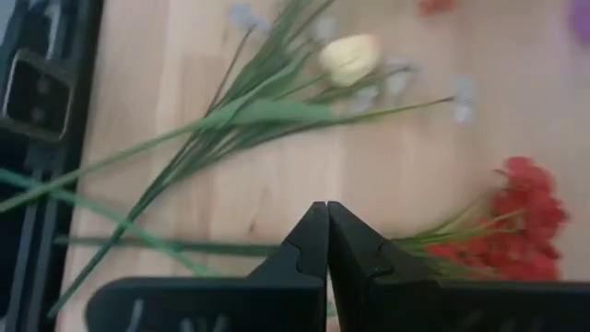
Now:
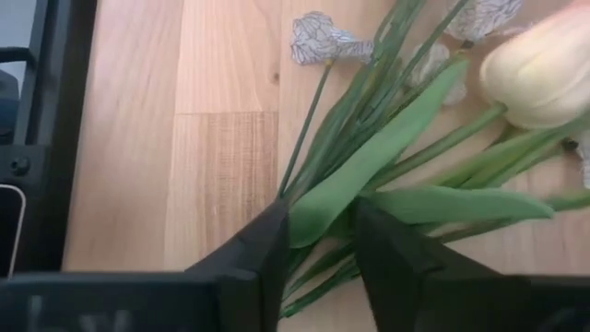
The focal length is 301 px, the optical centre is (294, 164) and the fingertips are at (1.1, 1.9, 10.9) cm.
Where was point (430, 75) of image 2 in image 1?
[295, 52]
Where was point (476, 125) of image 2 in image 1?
[315, 78]
